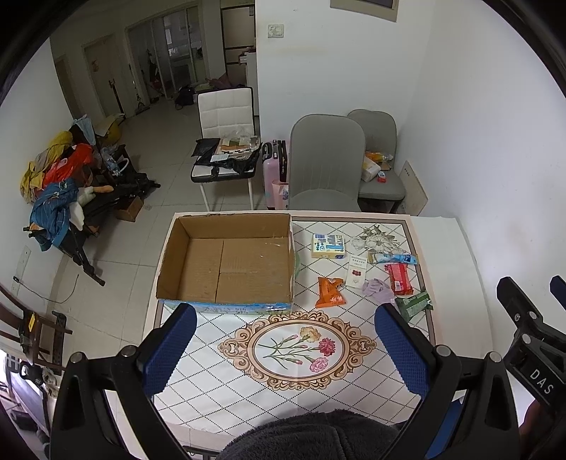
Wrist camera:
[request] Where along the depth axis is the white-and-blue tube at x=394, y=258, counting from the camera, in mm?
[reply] 608 millimetres
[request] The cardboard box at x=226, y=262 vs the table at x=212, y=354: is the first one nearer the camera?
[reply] no
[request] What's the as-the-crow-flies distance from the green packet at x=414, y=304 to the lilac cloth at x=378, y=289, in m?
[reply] 0.116 metres
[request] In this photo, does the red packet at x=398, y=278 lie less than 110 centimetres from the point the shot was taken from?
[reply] yes
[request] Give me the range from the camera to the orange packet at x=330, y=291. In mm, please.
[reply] 535 millimetres
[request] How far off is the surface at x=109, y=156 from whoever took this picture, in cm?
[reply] 147.0 centimetres
